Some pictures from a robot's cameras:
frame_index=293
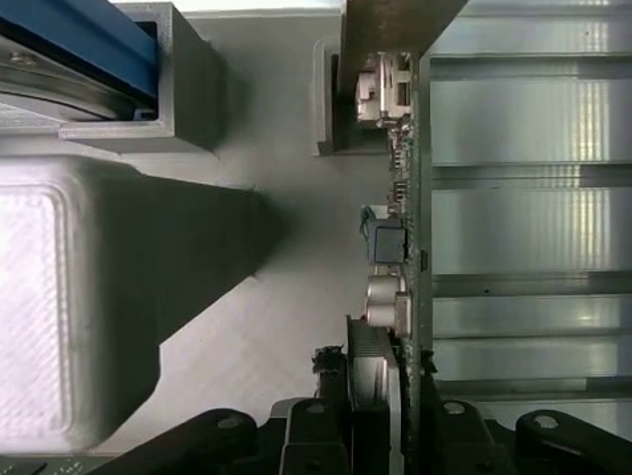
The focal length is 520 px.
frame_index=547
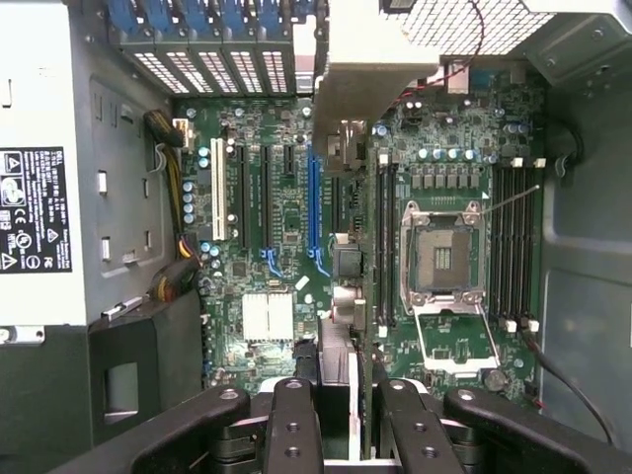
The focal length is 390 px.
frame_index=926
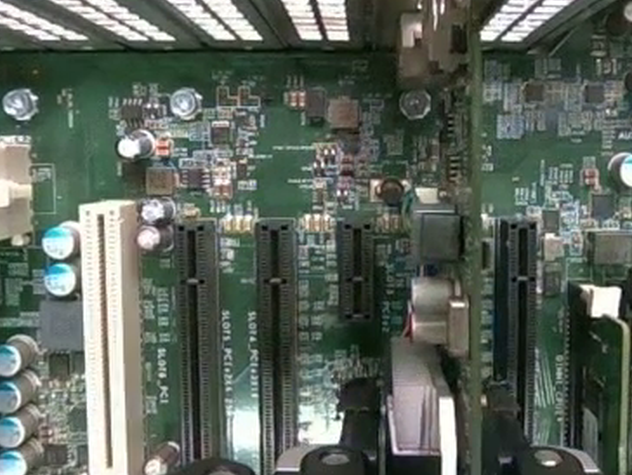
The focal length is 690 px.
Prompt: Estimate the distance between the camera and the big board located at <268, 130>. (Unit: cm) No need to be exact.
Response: About 18 cm.

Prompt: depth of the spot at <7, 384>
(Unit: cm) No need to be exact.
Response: About 18 cm.

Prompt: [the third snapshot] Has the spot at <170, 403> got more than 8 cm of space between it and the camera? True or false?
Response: True.

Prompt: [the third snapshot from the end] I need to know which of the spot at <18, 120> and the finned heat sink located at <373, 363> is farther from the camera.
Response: The spot at <18, 120>.

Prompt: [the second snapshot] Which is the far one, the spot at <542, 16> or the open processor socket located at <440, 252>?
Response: The open processor socket located at <440, 252>.

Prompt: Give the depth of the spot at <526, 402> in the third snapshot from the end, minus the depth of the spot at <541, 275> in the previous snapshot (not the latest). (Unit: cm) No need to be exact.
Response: -16 cm.

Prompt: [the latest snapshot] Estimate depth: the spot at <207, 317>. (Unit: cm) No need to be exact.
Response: About 18 cm.

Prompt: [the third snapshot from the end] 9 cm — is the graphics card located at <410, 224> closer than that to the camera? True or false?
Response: False.

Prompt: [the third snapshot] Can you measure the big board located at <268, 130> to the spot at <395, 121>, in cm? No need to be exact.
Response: About 3 cm.

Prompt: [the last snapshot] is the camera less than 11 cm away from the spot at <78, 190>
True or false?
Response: False.

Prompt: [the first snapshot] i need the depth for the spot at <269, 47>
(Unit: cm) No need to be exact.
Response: About 19 cm.

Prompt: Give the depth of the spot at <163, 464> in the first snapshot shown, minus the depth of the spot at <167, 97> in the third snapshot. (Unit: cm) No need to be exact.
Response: -9 cm.

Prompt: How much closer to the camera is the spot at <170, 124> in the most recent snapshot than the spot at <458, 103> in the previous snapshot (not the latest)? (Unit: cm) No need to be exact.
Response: 16 cm.

